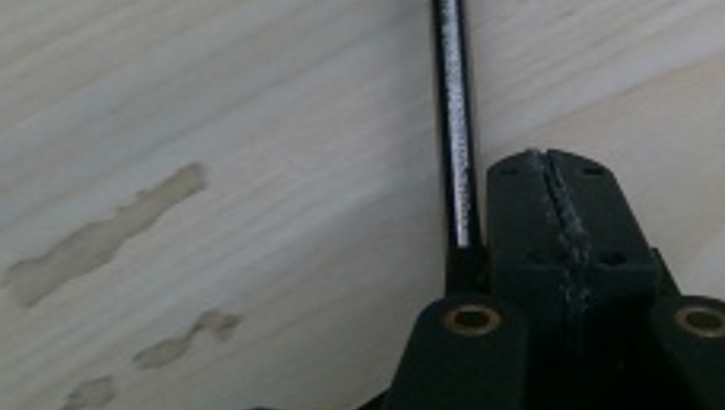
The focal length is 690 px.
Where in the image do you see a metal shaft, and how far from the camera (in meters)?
(449, 23), 0.109 meters

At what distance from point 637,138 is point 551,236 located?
1.93 inches

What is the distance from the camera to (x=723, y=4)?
4.68 inches

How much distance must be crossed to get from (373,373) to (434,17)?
6.1cm

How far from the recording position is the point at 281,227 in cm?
12.6

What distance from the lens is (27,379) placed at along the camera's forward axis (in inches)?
5.07

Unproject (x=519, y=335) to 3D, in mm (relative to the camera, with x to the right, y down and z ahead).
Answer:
(16, 13, 67)

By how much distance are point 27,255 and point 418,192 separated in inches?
2.73

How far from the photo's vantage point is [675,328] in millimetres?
67

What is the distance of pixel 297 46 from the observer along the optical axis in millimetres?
132

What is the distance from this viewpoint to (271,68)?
0.13 m

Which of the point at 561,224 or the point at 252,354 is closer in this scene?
the point at 561,224

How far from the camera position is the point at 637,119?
4.64 inches

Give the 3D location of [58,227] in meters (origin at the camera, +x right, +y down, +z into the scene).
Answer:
(-0.052, 0.004, 0.133)

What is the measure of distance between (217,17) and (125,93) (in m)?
0.02

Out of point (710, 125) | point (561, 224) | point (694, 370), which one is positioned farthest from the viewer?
point (710, 125)

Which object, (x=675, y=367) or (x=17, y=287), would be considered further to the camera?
(x=17, y=287)

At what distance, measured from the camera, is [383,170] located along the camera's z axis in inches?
4.90
